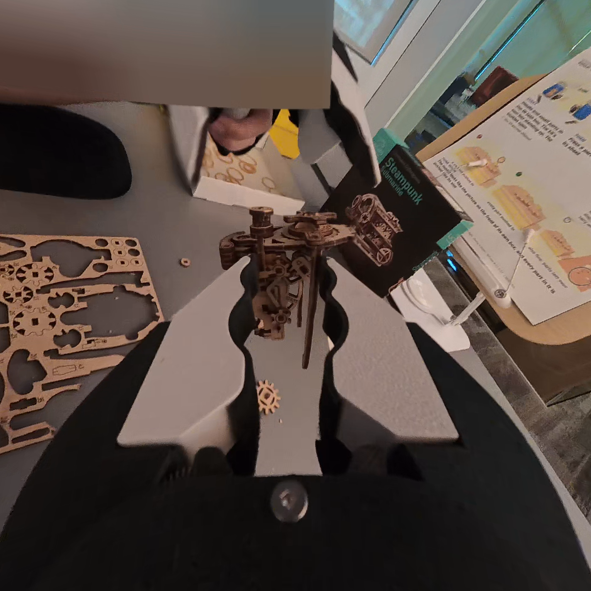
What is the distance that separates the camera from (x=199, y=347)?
85mm

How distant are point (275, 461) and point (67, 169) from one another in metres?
0.331

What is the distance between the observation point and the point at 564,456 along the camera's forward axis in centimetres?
201.9

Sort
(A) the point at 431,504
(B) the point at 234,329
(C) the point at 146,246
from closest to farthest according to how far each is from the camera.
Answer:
(A) the point at 431,504, (B) the point at 234,329, (C) the point at 146,246

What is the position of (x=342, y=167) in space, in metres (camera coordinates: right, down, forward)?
(0.114, -0.319, 0.760)

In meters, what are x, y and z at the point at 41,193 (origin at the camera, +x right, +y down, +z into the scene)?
(-0.235, -0.095, 0.282)

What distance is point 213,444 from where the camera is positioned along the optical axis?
6.9 centimetres

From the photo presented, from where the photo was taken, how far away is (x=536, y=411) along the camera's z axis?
7.162 feet

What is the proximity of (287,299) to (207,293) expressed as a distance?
70mm

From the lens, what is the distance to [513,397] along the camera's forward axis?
2.094m

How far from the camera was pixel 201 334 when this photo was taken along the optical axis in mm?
90

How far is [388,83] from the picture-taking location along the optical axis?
10.174ft

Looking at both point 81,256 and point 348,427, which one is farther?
point 81,256

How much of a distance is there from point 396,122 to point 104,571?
3841 millimetres

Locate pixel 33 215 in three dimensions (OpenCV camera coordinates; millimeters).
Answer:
(-229, -70, 265)

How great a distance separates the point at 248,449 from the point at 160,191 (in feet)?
0.987

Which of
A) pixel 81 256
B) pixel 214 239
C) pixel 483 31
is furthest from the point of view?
pixel 483 31

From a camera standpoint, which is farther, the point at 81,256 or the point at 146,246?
the point at 146,246

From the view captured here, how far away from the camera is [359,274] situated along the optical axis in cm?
48.8

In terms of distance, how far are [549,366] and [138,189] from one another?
284.3 centimetres

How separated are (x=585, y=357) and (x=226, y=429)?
9.399 feet

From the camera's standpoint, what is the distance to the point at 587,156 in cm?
37.5
